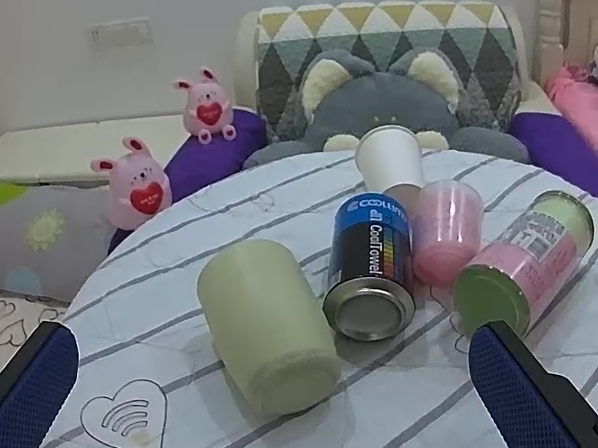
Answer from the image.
Query: The dark can and the white cup near (389, 152): which of them is farther from the lens?
Result: the white cup
Query: I need the actual distance from the dark can near (367, 302) to the white cup near (389, 152), not the on-screen one. Give it in cm.
Result: 19.4 centimeters
Query: How wide does the pale green matte cup near (270, 329) measure? Give it in cm.
Result: 7.2 centimeters
Query: Looking at the dark can, how wide is it? Give it in cm.
Result: 5.9 centimeters
Query: What's the depth to the pale green matte cup near (270, 329)? Give it in cm.
Result: 27.3 centimeters
